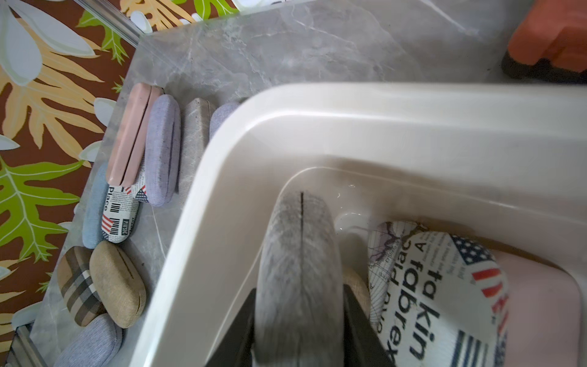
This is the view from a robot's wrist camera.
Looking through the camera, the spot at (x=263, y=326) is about 2.7 inches away.
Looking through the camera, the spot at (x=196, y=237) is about 3.5 inches away.
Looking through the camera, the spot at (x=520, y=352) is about 5.1 inches away.
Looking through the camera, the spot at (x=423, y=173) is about 3.5 inches away.
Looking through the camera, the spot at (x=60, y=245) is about 20.5 inches away.
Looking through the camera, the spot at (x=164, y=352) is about 3.4 inches away.
